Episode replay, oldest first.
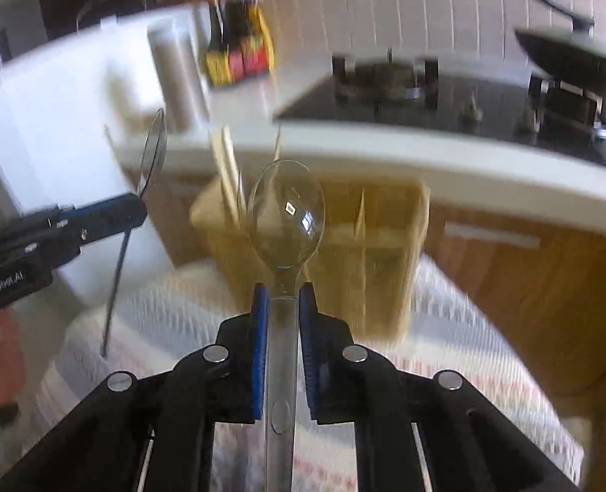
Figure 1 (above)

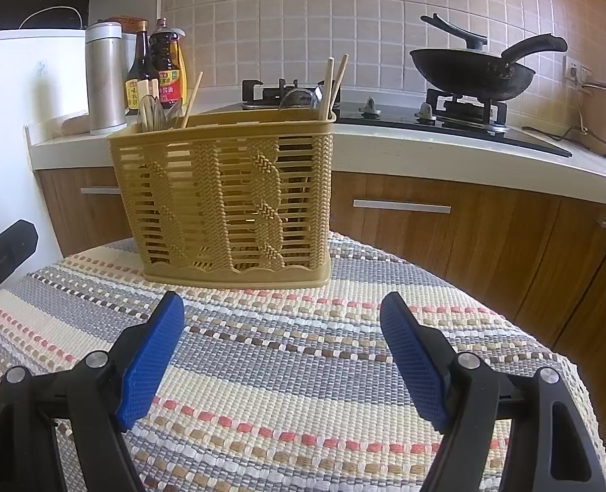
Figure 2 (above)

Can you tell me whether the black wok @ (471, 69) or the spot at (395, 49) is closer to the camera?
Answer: the black wok @ (471, 69)
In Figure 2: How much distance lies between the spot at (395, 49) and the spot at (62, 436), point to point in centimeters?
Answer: 107.3 centimetres
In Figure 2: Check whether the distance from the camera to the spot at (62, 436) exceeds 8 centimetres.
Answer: yep
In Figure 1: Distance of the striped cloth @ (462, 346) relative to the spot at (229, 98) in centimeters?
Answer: 66.2 centimetres
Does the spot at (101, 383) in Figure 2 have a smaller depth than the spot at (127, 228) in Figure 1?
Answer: yep
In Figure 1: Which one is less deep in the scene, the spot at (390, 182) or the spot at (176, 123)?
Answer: the spot at (390, 182)
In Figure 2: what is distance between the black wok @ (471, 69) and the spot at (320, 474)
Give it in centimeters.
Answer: 66.3 centimetres
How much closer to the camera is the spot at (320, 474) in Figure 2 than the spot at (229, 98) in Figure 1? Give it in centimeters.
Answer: 50.3 centimetres
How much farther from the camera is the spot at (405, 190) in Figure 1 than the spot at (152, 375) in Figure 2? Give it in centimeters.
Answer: 17.2 centimetres
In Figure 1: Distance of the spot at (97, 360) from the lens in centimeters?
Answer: 31.9 centimetres
